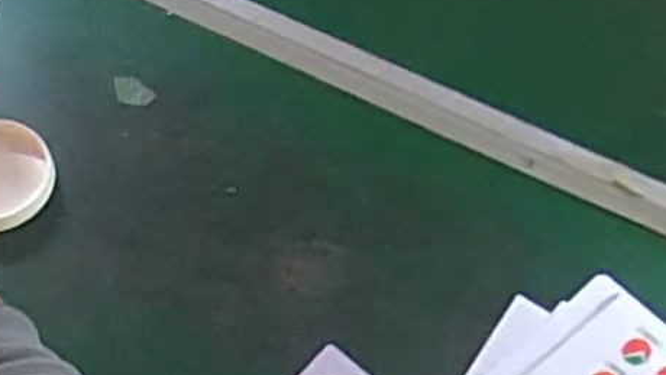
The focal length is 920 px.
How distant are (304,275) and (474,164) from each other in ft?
0.450

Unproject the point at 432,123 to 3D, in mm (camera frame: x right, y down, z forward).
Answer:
(63, -42, 628)

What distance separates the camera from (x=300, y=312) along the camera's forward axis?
1.818 ft

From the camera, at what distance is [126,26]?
63.9cm

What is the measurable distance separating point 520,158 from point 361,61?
0.398 ft

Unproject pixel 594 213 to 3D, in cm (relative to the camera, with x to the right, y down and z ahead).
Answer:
(15.9, 1.6, 61.3)

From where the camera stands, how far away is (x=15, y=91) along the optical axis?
0.590 m

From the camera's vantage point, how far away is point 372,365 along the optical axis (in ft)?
1.780

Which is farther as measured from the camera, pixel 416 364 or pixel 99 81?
pixel 99 81

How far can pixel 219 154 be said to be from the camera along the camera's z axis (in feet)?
1.955

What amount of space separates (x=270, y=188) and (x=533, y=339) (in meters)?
0.179

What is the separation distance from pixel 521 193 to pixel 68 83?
30.4 centimetres

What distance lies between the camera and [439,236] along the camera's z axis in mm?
594

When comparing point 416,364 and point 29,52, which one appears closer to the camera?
point 416,364

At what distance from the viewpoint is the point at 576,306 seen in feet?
1.917

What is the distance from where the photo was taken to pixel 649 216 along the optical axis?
2.027ft

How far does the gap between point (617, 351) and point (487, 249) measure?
0.091 meters

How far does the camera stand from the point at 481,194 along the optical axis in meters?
0.609

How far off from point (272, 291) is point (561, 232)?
0.601 feet

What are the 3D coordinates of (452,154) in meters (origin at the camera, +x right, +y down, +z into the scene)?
(0.075, -0.022, 0.622)
